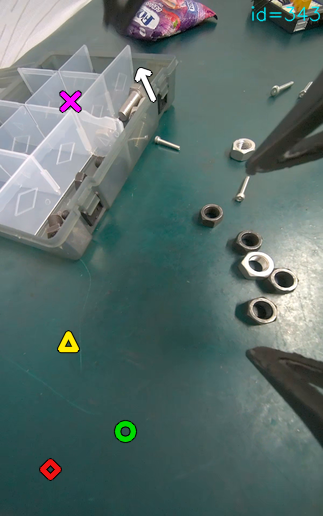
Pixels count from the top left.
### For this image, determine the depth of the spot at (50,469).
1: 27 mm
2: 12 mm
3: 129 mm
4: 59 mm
3

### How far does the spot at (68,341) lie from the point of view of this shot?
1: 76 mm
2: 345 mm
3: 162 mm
3

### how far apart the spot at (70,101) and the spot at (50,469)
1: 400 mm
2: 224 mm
1

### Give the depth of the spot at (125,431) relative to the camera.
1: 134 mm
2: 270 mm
1

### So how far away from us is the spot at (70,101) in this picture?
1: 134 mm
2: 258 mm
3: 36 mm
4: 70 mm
2

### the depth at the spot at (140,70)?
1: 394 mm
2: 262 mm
2

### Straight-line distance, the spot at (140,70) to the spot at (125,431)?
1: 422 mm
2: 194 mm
1

